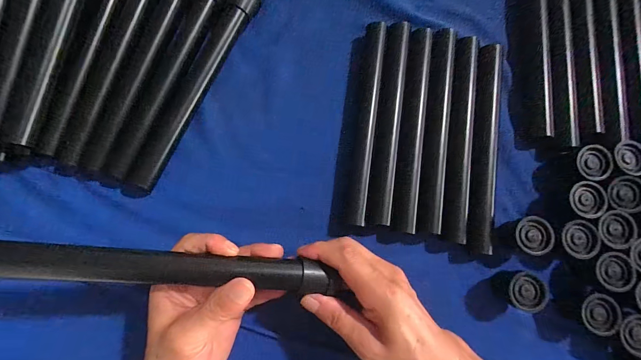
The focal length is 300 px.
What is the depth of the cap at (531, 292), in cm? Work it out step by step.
Endpoints: (528, 271), (528, 313)
Real span ≈ 3.9 cm
Span in pixels = 313 - 271 = 42 px
Distance from the camera = focal length * real span / span in pixels = 300 * 3.9 / 42 = 27.9 cm
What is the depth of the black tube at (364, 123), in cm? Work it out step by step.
Endpoints: (377, 21), (352, 224)
Real span ≈ 21.9 cm
Span in pixels = sqrt((377 - 352)^2 + (224 - 21)^2) = 205 px
Distance from the camera = focal length * real span / span in pixels = 300 * 21.9 / 205 = 32.0 cm
